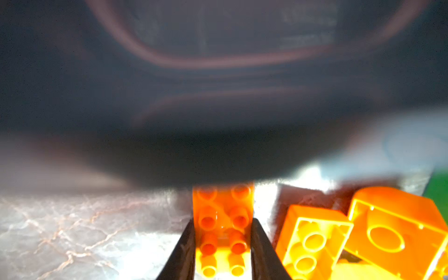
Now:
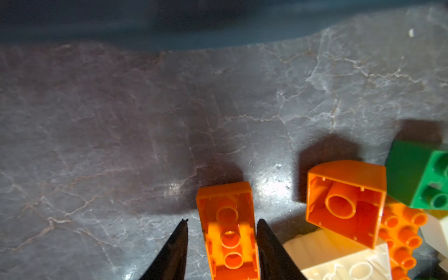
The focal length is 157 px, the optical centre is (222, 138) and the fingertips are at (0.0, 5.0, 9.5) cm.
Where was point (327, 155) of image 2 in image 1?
[366, 182]
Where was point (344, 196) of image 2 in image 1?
[392, 228]
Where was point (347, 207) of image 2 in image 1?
[394, 240]
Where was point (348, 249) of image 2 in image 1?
out of view
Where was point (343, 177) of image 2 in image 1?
[393, 209]
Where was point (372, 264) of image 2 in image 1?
out of view
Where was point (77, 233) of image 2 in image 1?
[98, 265]
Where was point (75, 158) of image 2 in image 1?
[97, 191]
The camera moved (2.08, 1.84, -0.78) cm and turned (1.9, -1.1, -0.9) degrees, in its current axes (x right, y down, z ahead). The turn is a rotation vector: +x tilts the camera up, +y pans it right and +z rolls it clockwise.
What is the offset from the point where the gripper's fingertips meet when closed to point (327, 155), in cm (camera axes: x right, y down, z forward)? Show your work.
Match in image 1: (366, 182)
Lens distortion: small
With the camera's turn undone = (366, 182) rotated by (-1.9, 1.1, 0.9) degrees = (372, 191)
Parallax in x = 372 − 327 = 45 px
Pixels from centre = 372 − 222 = 150 px
Depth = (focal length × move right − pixels from centre × move ahead) / parallax = (157 × 2.08 − 150 × (-0.78)) / 45 = (326.56 − (-117)) / 45 = 443.56 / 45 = 9.9 cm
Right of the camera = (x − centre x) × depth / focal length = (327 − 222) × 9.9 / 157 = 6.6 cm
Down from the camera = (y − centre y) × depth / focal length = (155 − 138) × 9.9 / 157 = 1.1 cm
From the fingertips = (right, down, depth) − fingertips = (6.6, 1.1, 9.9) − (0.0, 5.0, 9.5) = (6.6, -3.9, 0.4) cm
Is that point where the fingertips would close? no
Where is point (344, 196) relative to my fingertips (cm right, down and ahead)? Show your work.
Match in image 1: (392, 228)
Lens distortion: small
With the camera's turn undone = (392, 228) rotated by (-1.9, 1.1, 0.9) degrees = (401, 240)
Parallax in x = 401 − 344 = 57 px
Pixels from centre = 401 − 222 = 179 px
Depth = (focal length × move right − pixels from centre × move ahead) / parallax = (157 × 2.08 − 179 × (-0.78)) / 57 = (326.56 − (-139.62)) / 57 = 466.18 / 57 = 8.2 cm
Right of the camera ≈ 6.4 cm
Down from the camera ≈ 2.8 cm
From the fingertips = (right, down, depth) − fingertips = (6.4, 2.8, 8.2) − (0.0, 5.0, 9.5) = (6.4, -2.2, -1.3) cm
Is that point where the fingertips would close? no
